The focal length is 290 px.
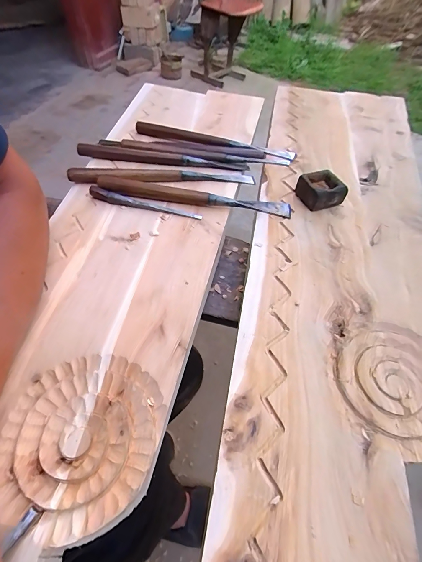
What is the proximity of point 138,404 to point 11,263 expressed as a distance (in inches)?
6.09

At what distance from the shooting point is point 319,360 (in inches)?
10.18

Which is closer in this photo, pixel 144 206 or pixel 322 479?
pixel 322 479

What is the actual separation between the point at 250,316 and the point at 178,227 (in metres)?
0.150

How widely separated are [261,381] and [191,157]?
342 mm

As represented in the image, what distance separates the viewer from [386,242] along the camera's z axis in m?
0.355

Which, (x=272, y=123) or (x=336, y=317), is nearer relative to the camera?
(x=336, y=317)

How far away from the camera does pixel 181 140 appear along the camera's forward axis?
47.0 cm

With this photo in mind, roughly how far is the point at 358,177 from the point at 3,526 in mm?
528

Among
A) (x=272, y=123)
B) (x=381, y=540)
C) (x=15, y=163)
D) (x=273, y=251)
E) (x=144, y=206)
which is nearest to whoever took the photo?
(x=381, y=540)

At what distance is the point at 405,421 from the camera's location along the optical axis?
9.16 inches

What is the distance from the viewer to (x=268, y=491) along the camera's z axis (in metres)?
0.200

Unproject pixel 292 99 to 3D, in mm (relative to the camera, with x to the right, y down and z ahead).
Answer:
(165, -369, 592)

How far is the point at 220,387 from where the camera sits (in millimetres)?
842

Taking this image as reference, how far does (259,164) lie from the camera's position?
450 mm

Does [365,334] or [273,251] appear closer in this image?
[365,334]

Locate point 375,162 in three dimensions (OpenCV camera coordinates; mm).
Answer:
(261, -188, 461)

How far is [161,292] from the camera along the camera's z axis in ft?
0.991

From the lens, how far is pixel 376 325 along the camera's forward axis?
284 mm

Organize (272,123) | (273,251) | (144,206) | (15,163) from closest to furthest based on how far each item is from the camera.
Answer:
(15,163), (273,251), (144,206), (272,123)

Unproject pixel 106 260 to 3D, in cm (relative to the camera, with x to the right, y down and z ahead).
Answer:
(-11.4, -2.2, 31.8)

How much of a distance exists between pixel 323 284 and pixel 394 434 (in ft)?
0.475

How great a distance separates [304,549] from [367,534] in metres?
0.043
